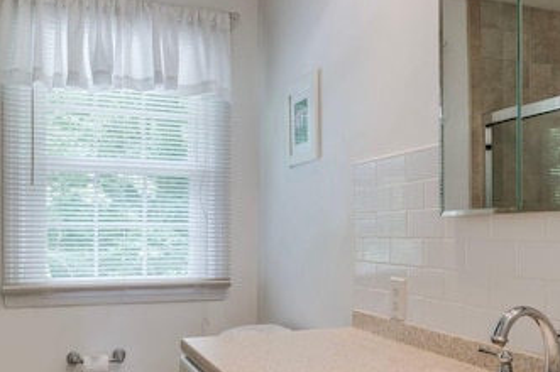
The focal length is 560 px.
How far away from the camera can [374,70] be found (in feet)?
5.90

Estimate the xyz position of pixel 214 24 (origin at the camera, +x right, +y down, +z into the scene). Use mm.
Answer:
(-310, -748, 2666)

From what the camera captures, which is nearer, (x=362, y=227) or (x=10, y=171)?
(x=362, y=227)

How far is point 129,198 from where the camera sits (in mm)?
2516

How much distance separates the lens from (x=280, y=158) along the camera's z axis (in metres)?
2.51

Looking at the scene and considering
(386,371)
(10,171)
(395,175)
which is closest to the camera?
(386,371)

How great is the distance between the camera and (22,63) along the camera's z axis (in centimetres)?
232

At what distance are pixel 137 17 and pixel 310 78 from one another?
2.91 ft

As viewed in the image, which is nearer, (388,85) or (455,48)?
(455,48)

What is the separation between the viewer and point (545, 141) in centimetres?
119

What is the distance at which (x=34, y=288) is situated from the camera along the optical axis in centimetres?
230

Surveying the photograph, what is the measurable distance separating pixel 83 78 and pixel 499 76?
1754mm

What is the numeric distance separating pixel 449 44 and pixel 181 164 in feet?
4.89

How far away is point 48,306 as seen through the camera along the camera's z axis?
2.35 metres

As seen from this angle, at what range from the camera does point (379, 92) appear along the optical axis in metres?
1.76

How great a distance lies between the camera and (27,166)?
7.72ft

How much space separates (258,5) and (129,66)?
0.74 m

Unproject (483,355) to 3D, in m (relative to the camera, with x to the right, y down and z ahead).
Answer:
(0.47, 0.40, 1.27)

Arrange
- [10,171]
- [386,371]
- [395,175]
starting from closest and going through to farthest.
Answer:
[386,371], [395,175], [10,171]

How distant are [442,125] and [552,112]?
1.01ft

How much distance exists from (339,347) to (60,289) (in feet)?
4.58

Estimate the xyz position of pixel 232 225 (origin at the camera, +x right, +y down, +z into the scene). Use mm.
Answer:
(-232, 198, 2702)

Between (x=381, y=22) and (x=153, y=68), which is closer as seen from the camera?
(x=381, y=22)
